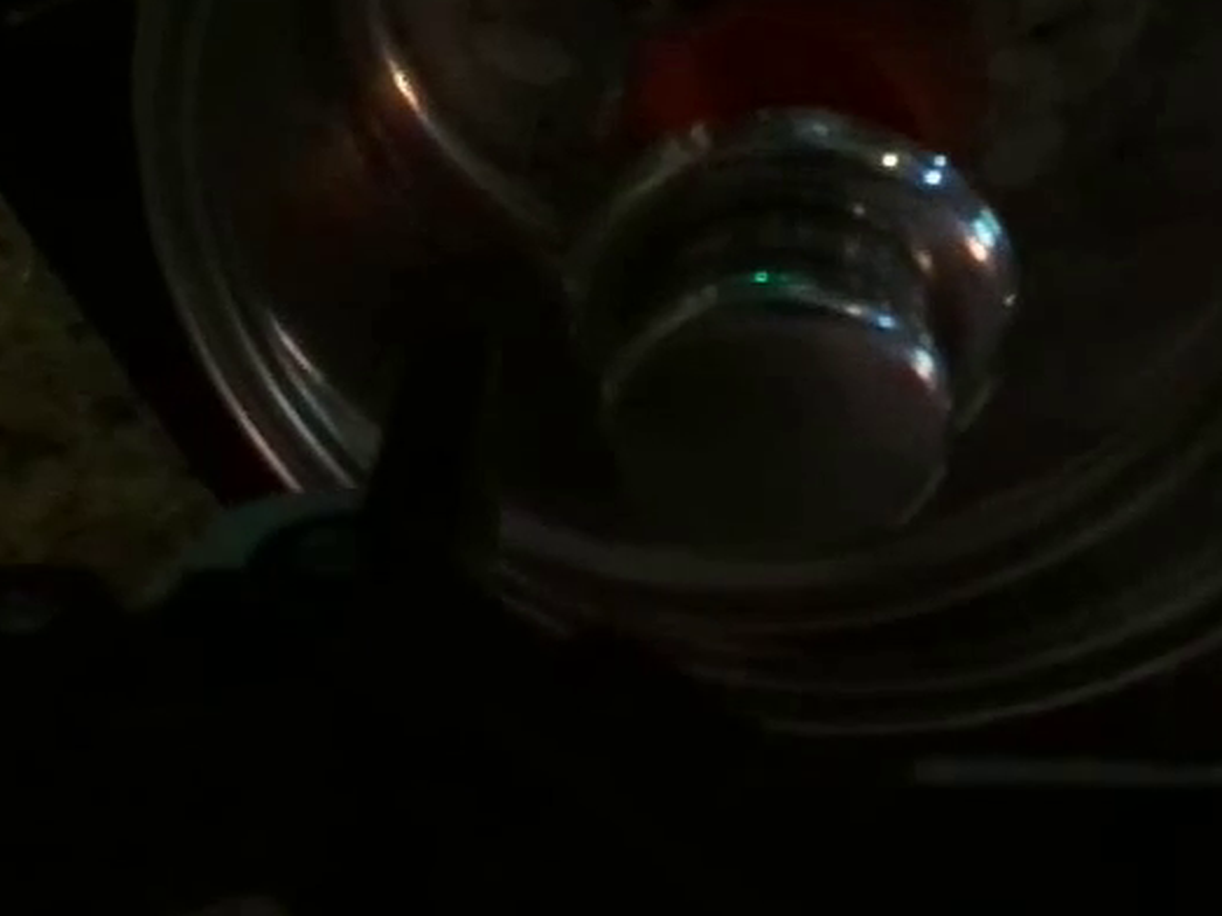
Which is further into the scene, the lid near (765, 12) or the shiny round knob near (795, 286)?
I think the lid.

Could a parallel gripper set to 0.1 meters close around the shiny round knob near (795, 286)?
yes

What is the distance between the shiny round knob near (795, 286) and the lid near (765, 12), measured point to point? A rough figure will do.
The distance is about 0.10 meters.

